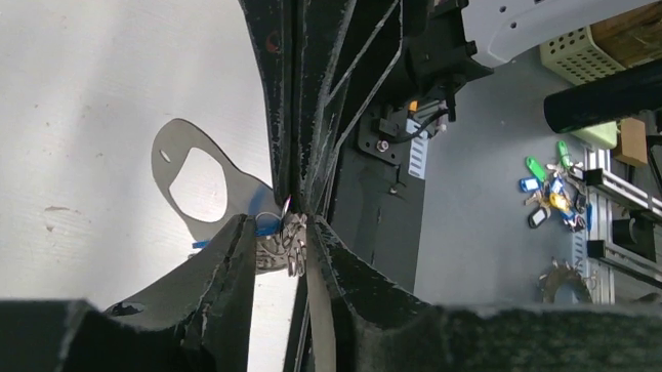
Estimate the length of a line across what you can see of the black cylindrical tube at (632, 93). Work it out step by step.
Actual span ≈ 6.4 cm
Endpoints: (625, 71), (638, 112)
Apparent span = √((638 - 625)² + (112 - 71)²) = 43 px
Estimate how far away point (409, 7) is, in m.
0.166
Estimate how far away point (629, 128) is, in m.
2.532
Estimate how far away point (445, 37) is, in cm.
46.4
